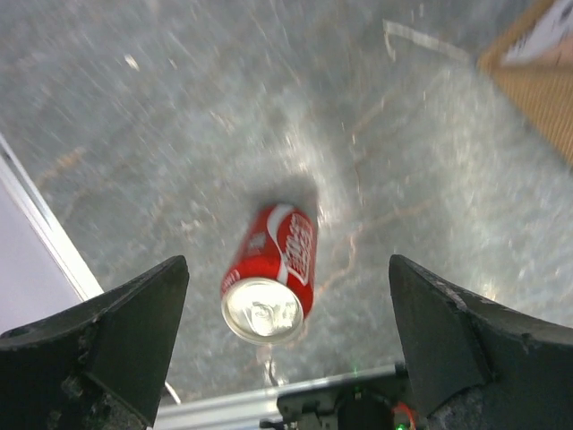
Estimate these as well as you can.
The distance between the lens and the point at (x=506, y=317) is 8.1 centimetres.
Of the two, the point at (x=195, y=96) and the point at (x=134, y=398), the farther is the point at (x=195, y=96).
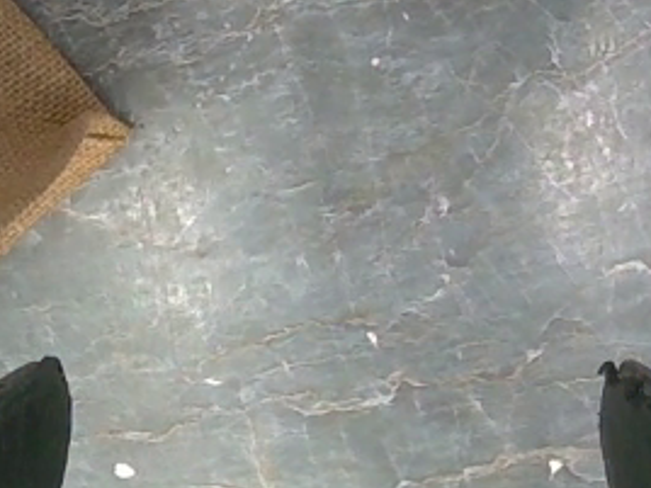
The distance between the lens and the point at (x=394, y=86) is 28.4 centimetres.
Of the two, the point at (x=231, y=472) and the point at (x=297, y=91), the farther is the point at (x=231, y=472).
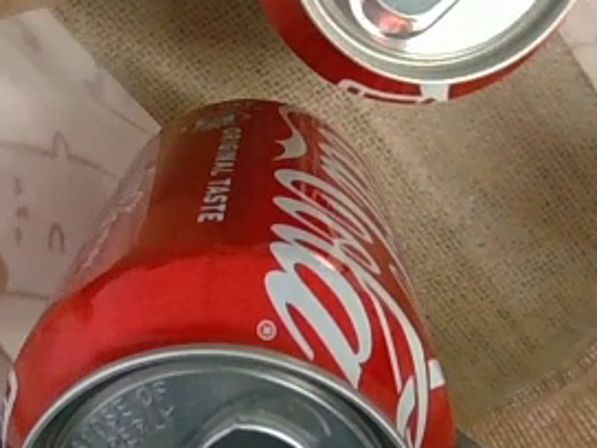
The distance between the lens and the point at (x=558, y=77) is 27.2 centimetres.
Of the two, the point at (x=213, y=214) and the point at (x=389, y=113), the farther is the point at (x=389, y=113).
